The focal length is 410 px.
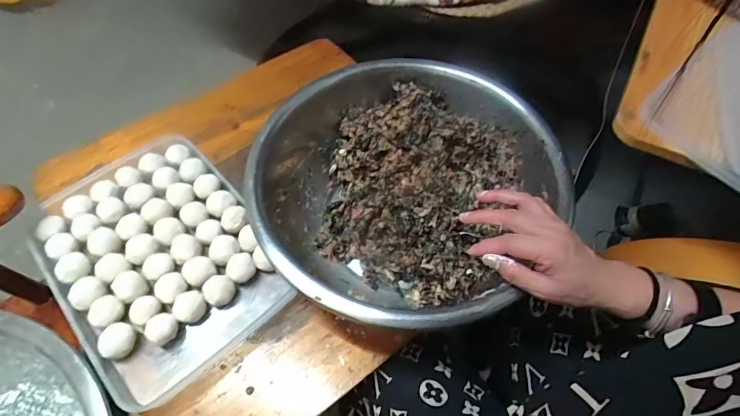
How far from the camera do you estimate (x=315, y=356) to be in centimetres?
51.1

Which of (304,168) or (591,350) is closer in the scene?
(591,350)

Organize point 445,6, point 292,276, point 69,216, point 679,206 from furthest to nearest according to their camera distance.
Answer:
point 679,206, point 445,6, point 69,216, point 292,276

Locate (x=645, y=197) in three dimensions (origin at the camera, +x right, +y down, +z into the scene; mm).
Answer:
(674, -25, 992)

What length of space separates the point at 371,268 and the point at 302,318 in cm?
11.2

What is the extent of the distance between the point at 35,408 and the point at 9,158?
138.3 cm

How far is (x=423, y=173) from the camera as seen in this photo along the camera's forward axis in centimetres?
55.6

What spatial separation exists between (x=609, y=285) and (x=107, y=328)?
1.844ft

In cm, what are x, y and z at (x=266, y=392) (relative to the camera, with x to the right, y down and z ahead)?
(-12.4, 22.1, 48.7)

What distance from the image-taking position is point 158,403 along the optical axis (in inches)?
18.54

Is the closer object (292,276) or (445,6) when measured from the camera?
(292,276)

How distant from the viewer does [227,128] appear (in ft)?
2.33

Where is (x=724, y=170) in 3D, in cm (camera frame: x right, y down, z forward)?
(37.0, -3.9, 42.4)

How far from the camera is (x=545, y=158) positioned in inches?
20.38

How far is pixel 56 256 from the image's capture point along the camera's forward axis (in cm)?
54.4

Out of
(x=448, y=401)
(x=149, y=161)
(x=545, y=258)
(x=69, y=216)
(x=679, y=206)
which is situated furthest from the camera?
(x=679, y=206)

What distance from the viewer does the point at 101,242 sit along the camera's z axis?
0.55 meters

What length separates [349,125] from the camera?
0.62 meters

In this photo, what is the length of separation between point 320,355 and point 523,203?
0.31 m

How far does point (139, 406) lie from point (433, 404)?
1.102 feet

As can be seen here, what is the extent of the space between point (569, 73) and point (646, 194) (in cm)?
46.0

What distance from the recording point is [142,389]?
479mm

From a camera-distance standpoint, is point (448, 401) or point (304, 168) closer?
point (448, 401)
